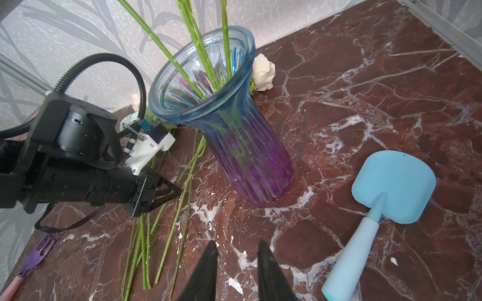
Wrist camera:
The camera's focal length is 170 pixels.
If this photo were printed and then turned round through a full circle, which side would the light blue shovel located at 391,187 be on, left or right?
Right
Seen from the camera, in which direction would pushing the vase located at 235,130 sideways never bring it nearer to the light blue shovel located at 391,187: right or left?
Left
